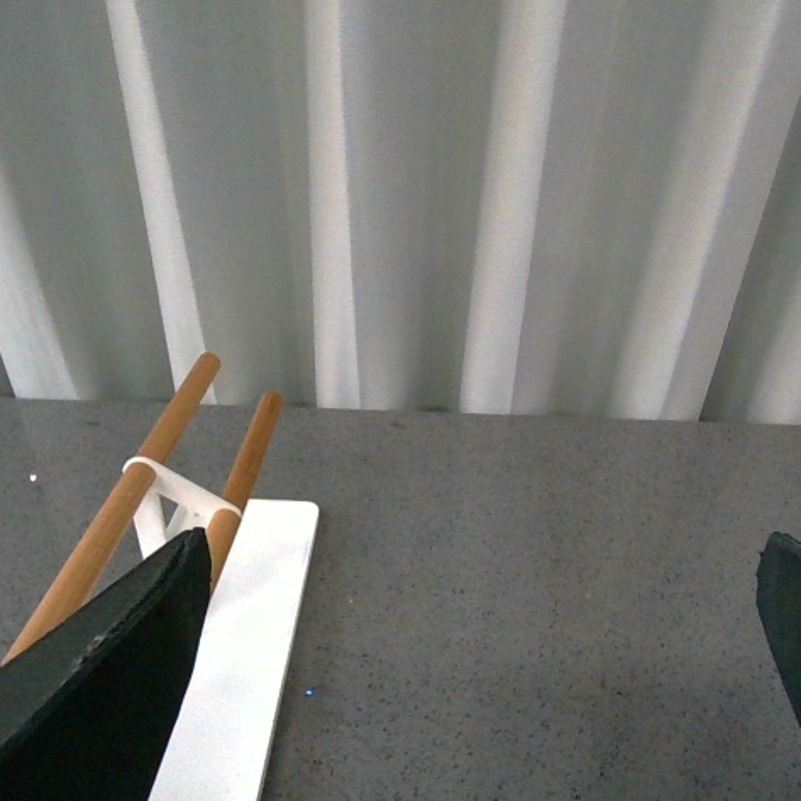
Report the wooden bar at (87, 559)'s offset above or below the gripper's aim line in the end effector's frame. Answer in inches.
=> 4.8 inches down
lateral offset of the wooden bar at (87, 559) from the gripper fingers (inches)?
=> 5.7 inches left
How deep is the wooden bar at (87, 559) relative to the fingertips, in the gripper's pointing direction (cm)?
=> 13.5 centimeters
